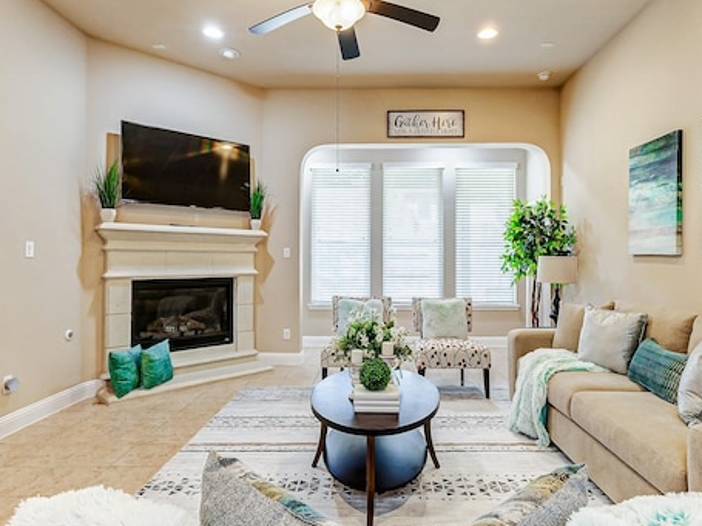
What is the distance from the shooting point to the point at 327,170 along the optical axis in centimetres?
637

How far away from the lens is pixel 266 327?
5.49m

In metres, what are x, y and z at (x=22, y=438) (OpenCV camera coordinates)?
(-2.31, 1.25, 3.44)

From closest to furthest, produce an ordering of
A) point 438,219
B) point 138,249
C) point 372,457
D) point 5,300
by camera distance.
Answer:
point 372,457 → point 5,300 → point 138,249 → point 438,219

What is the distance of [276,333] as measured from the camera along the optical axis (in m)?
5.49

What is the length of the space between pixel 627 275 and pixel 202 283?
13.6 ft

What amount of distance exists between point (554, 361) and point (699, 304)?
0.99 m

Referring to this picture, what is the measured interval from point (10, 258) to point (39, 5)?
6.59ft

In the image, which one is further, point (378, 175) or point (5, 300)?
point (378, 175)

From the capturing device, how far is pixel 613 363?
9.52 feet

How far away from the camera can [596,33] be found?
12.7 feet

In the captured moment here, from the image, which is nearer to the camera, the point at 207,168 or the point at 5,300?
the point at 5,300

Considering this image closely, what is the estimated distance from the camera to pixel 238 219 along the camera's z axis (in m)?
5.30

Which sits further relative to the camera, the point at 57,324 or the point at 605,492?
the point at 57,324

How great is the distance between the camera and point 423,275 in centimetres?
627

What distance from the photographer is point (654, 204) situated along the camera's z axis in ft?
10.7

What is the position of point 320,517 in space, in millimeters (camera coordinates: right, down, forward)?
(-49, 427, 768)

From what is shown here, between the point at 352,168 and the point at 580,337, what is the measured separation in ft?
13.0

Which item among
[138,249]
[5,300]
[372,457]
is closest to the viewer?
[372,457]

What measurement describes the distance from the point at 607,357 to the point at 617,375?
0.14m

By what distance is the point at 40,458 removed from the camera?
3.09 meters

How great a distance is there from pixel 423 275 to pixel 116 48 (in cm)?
425

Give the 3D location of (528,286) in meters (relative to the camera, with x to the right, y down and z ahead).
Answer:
(2.31, 0.30, 5.77)
